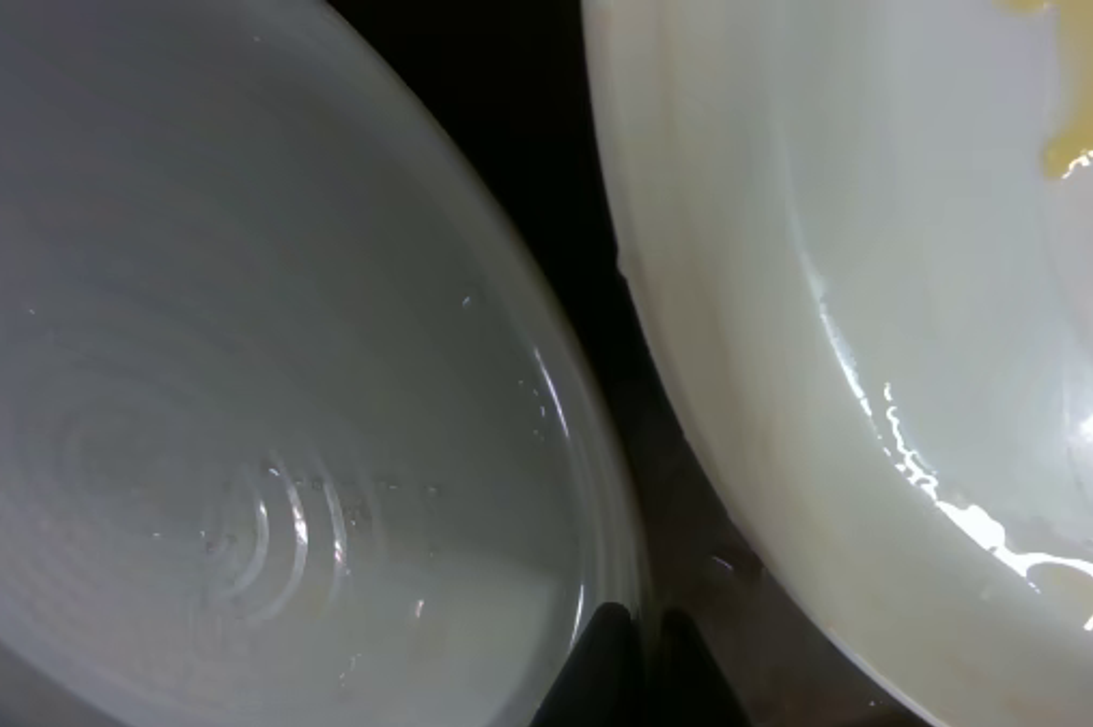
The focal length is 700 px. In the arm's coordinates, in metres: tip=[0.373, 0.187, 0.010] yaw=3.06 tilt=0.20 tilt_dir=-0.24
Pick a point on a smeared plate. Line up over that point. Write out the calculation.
Smeared plate: pixel (928, 323)
Going straight down, the gripper lands at: (656, 582)
Gap right in the image: about 0.031 m
Gap up in the image: about 0.046 m
Image right, in the arm's axes = (cos(yaw), sin(yaw)) = (cos(3.06), sin(3.06)) = (-0.997, 0.082)
Image up, in the arm's axes = (-sin(yaw), cos(yaw)) = (-0.082, -0.997)
Move = gap right * image right + gap up * image up = 0.031 * (-0.997, 0.082) + 0.046 * (-0.082, -0.997) = (-0.035, -0.043) m
New position = tip + move = (0.373, 0.187) + (-0.035, -0.043) = (0.338, 0.144) m
Distance to move = sqrt((-0.035)^2 + (-0.043)^2) = 0.055 m
Lined up already (within 0.02 m)? 0.055 >= 0.02, so no
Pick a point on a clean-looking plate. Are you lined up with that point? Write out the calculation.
Clean-looking plate: pixel (239, 431)
Going straight down, the gripper lands at: (656, 582)
Gap right in the image: about -0.067 m
Gap up in the image: about 0.020 m
Image right, in the arm's axes = (cos(yaw), sin(yaw)) = (cos(3.06), sin(3.06)) = (-0.997, 0.082)
Image up, in the arm's axes = (-sin(yaw), cos(yaw)) = (-0.082, -0.997)
Move = gap right * image right + gap up * image up = -0.067 * (-0.997, 0.082) + 0.020 * (-0.082, -0.997) = (0.065, -0.025) m
New position = tip + move = (0.373, 0.187) + (0.065, -0.025) = (0.438, 0.162) m
Distance to move = sqrt(0.065^2 + (-0.025)^2) = 0.070 m
Lined up (within 0.02 m)? 0.070 >= 0.02, so no
